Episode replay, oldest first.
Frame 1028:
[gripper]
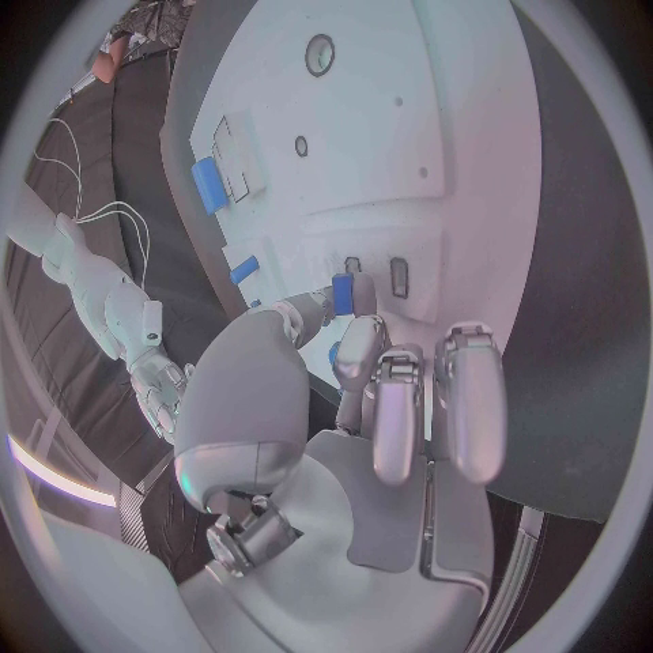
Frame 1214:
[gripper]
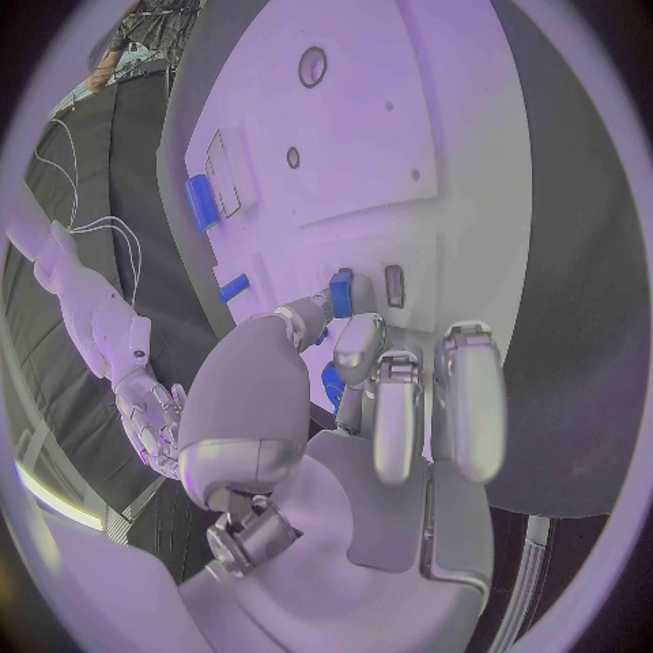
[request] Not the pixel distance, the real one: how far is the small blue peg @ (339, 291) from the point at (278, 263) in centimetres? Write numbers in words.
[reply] Nine centimetres
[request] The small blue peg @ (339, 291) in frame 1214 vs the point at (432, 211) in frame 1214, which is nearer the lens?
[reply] The point at (432, 211) in frame 1214
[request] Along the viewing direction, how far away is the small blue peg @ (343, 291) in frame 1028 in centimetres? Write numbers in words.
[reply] Twelve centimetres
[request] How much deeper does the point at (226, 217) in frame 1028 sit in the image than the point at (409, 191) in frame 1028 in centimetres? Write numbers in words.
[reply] Sixteen centimetres
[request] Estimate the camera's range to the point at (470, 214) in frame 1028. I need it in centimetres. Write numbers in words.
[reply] Seven centimetres
